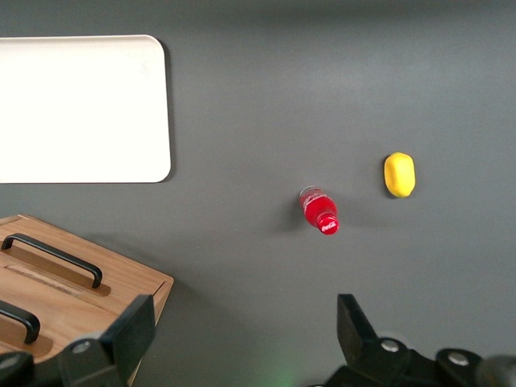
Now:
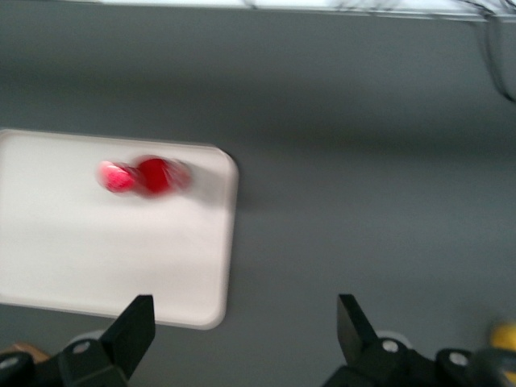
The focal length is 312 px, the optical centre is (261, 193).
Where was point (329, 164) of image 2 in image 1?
[249, 46]
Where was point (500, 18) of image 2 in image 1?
out of view
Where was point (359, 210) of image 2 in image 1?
[277, 83]
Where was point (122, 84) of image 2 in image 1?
out of view
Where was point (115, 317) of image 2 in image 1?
[94, 189]
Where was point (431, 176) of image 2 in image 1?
[334, 49]
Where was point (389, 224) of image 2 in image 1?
[302, 93]
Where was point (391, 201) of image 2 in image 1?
[302, 73]
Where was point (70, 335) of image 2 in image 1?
[61, 207]
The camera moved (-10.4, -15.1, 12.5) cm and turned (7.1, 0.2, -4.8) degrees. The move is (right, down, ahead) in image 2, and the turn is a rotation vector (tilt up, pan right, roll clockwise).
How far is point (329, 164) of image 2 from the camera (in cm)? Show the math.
Match in image 1: (249, 46)
Lens distortion: small
Without the rotation = (249, 46) rotated by (-7.1, -0.2, 4.8) degrees = (259, 90)
Disparity in y = 90 - 164 = -74 px
Pixels from centre = 90 - 193 = -103 px
Depth = (focal length * move down - pixels from centre * move ahead) / disparity = (312 * (-15.1) - (-103) * 12.5) / (-74) = (-4711.2 - (-1287.5)) / (-74) = -3423.7 / (-74) = 46.3 cm
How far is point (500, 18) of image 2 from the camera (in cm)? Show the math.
Match in image 1: out of view, so can't triangulate
Depth: about 44.1 cm
